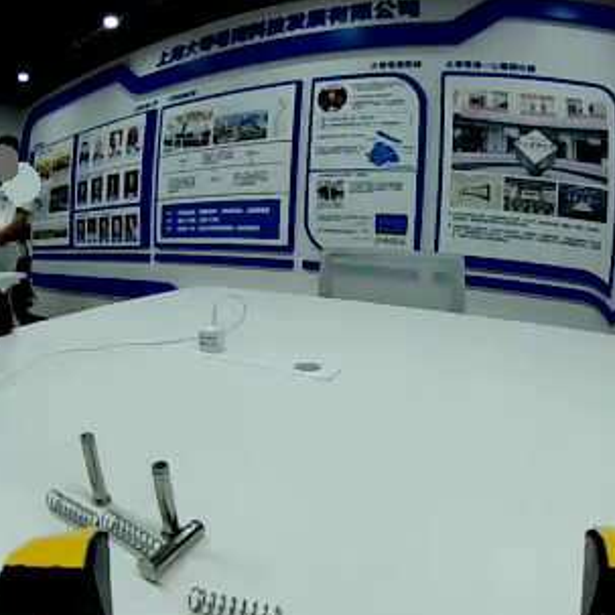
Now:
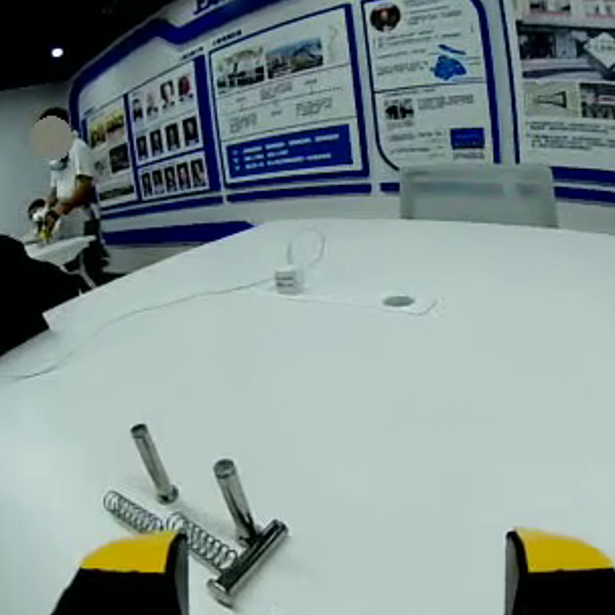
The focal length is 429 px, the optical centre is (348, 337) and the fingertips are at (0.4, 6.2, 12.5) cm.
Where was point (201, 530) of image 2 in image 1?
[131, 524]
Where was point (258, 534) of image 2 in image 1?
[180, 530]
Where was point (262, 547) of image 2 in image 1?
[182, 540]
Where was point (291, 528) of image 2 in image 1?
[207, 528]
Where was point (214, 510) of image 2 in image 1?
[142, 510]
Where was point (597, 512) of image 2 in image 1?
[495, 541]
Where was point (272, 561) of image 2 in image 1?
[191, 551]
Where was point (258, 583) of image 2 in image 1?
[179, 567]
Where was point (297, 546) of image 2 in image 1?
[213, 543]
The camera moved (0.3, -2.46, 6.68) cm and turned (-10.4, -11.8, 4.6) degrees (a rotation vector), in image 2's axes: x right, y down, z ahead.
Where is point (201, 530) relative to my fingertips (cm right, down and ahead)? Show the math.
Same point in image 1: (131, 524)
Lens distortion: too large to triangulate
Depth ≈ 22.7 cm
Right of the camera ≈ -8.7 cm
Down from the camera ≈ 11.6 cm
From the fingertips = (right, down, depth) − fingertips = (-8.7, 11.6, 22.7) − (0.4, 6.2, 12.5) = (-9.1, 5.4, 10.2) cm
If I closed now, would that point be between the fingertips? no
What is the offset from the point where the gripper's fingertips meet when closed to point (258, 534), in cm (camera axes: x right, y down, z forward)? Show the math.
Same point in image 1: (180, 530)
Lens distortion: too large to triangulate
Depth ≈ 22.0 cm
Right of the camera ≈ -5.0 cm
Down from the camera ≈ 11.2 cm
From the fingertips = (right, down, depth) − fingertips = (-5.0, 11.2, 22.0) − (0.4, 6.2, 12.5) = (-5.4, 5.0, 9.5) cm
If I closed now, would that point be between the fingertips? no
